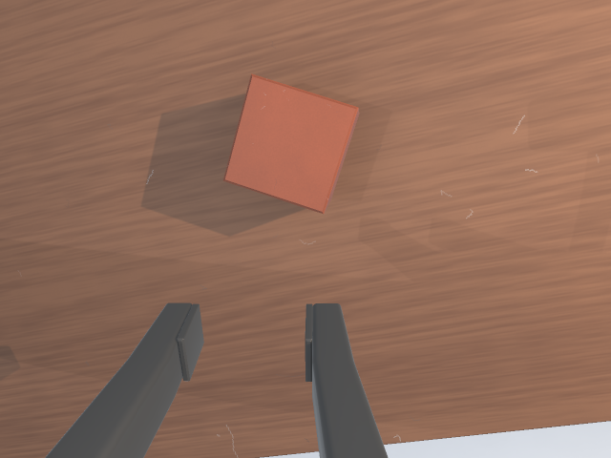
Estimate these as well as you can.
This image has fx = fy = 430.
Of the spot at pixel <110, 76> and the spot at pixel <255, 165>, the one in front from the camera's view is the spot at pixel <255, 165>.
The depth of the block at <290, 143> is 217mm.
Depth comparison of the spot at pixel <41, 400> and the spot at pixel <584, 385>: the farther is the spot at pixel <41, 400>.
The spot at pixel <248, 71> sits 266mm from the camera.
Looking through the camera, the spot at pixel <106, 116> is about 284mm away.
